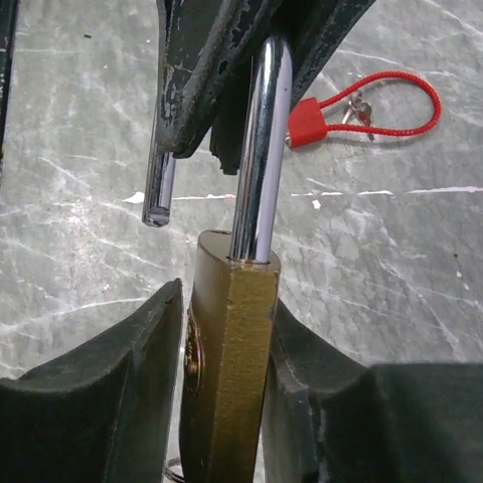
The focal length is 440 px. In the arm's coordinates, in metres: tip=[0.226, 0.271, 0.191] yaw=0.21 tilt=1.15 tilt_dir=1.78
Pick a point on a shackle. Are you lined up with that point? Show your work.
Shackle: at (263, 151)
Going straight down, the gripper lands at: (216, 294)
Error right in the image ~ 0.011 m
Error up in the image ~ 0.014 m
Image right, in the arm's axes = (cos(yaw), sin(yaw)) = (cos(0.21), sin(0.21)) = (0.978, 0.208)
Image up, in the arm's axes = (-sin(yaw), cos(yaw)) = (-0.208, 0.978)
Move = error right * image right + error up * image up = 0.011 * (0.978, 0.208) + 0.014 * (-0.208, 0.978) = (0.008, 0.016) m
New position = tip + move = (0.226, 0.271) + (0.008, 0.016) = (0.234, 0.287) m
Distance to move = sqrt(0.008**2 + 0.016**2) = 0.018 m
Lined up (within 0.02 m)? 0.018 < 0.02, so yes
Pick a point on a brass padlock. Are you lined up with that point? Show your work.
Brass padlock: at (231, 353)
Going straight down, the gripper lands at: (216, 294)
Error right in the image ~ 0.006 m
Error up in the image ~ -0.022 m
Image right, in the arm's axes = (cos(yaw), sin(yaw)) = (cos(0.21), sin(0.21)) = (0.978, 0.208)
Image up, in the arm's axes = (-sin(yaw), cos(yaw)) = (-0.208, 0.978)
Move = error right * image right + error up * image up = 0.006 * (0.978, 0.208) + (-0.022) * (-0.208, 0.978) = (0.010, -0.020) m
New position = tip + move = (0.226, 0.271) + (0.010, -0.020) = (0.236, 0.251) m
Distance to move = sqrt(0.010**2 + (-0.020)**2) = 0.022 m
Lined up (within 0.02 m)? 0.022 >= 0.02, so no
